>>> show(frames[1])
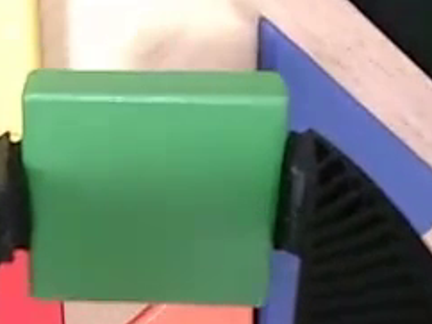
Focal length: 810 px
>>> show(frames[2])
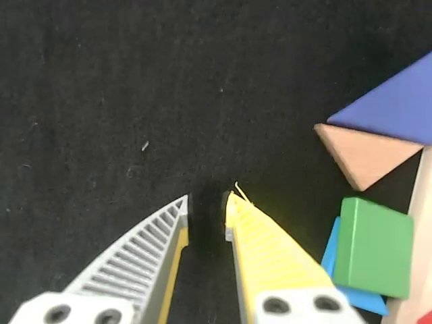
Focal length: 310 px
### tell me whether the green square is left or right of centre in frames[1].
Left.

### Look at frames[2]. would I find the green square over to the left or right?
Right.

